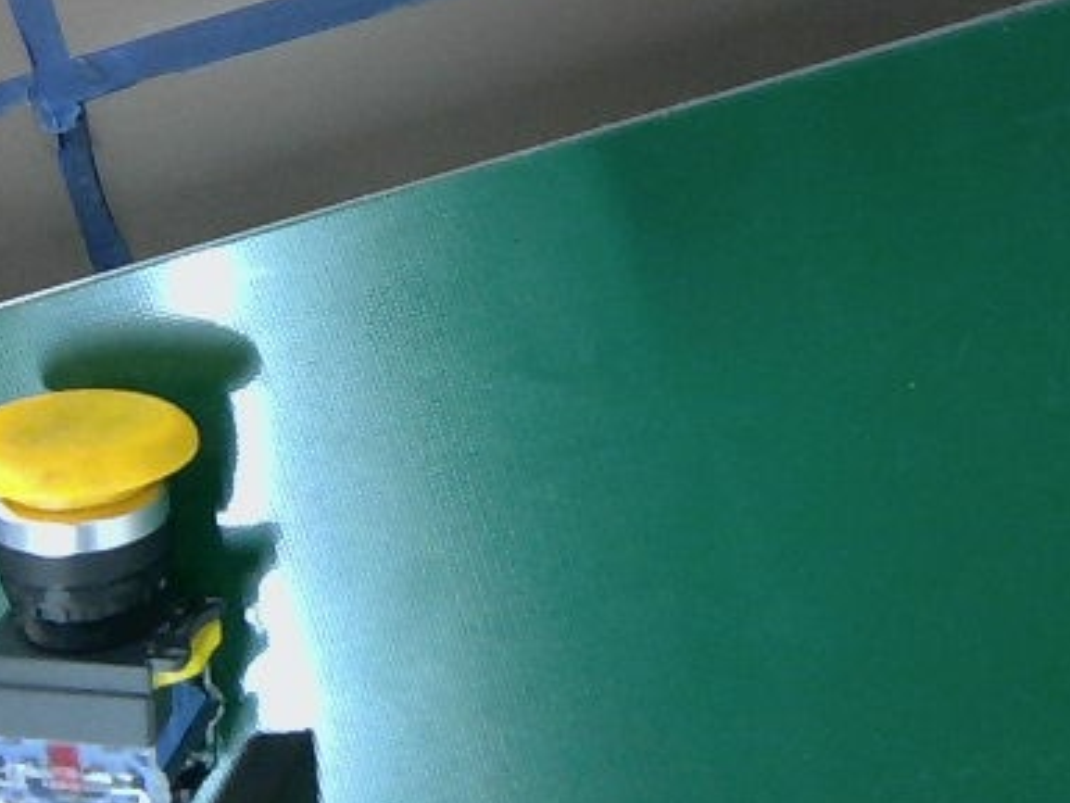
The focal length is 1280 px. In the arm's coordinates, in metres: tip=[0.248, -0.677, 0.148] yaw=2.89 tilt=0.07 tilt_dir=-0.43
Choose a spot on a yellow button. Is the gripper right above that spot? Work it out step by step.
Yellow button: pixel (62, 451)
Spot straight below the gripper: (704, 570)
Gap right in the image ≈ -0.112 m
Gap up in the image ≈ 0.026 m
Image right, in the arm's axes = (cos(yaw), sin(yaw)) = (cos(2.89), sin(2.89)) = (-0.969, 0.249)
Image up, in the arm's axes = (-sin(yaw), cos(yaw)) = (-0.249, -0.969)
Move = gap right × image right + gap up × image up = -0.112 × (-0.969, 0.249) + 0.026 × (-0.249, -0.969) = (0.102, -0.053) m
New position = tip + move = (0.248, -0.677) + (0.102, -0.053) = (0.350, -0.730) m
Length of the move = √(0.102² + (-0.053)²) = 0.115 m
Lined up (within 0.02 m)? 0.115 ≥ 0.02, so no
